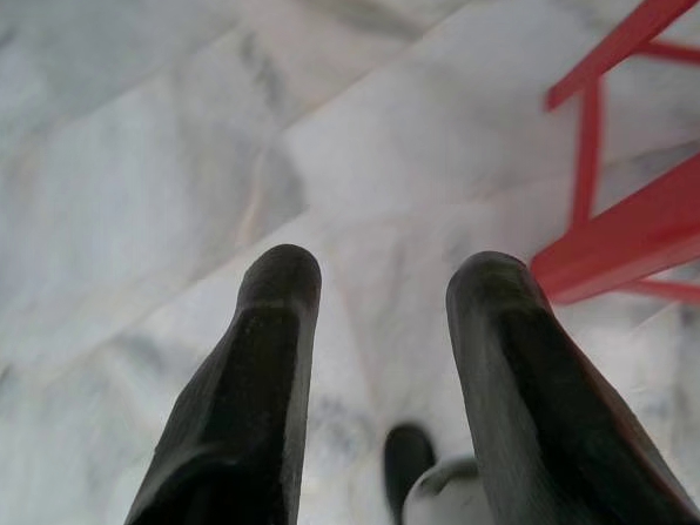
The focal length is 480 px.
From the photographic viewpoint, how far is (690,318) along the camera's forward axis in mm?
664

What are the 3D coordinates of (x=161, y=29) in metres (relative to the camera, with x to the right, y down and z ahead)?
(-0.325, -0.401, 0.817)

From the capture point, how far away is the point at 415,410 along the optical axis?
0.641m

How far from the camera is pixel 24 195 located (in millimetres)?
770

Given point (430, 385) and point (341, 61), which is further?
point (341, 61)

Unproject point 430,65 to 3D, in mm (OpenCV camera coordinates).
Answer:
(136, -333, 801)

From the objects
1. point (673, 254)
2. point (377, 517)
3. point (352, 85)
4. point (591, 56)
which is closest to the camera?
point (673, 254)

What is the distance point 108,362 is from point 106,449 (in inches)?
4.54

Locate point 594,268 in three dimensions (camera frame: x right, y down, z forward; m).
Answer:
(0.271, 0.007, 0.524)

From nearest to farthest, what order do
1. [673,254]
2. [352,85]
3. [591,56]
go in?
[673,254]
[591,56]
[352,85]

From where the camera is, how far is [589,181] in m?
0.577

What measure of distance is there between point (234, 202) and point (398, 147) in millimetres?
267

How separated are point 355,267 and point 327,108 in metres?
0.269

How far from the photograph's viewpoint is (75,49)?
2.676 ft

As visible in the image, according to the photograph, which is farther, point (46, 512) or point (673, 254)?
point (46, 512)

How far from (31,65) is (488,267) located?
3.213ft

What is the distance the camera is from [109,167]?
0.768m

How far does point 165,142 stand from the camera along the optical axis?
2.513ft

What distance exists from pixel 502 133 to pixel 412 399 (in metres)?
0.451

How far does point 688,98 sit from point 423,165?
48.6cm

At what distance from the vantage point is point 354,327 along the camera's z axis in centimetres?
66.4

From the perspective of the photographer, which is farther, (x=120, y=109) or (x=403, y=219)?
(x=120, y=109)

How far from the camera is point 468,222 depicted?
2.323ft
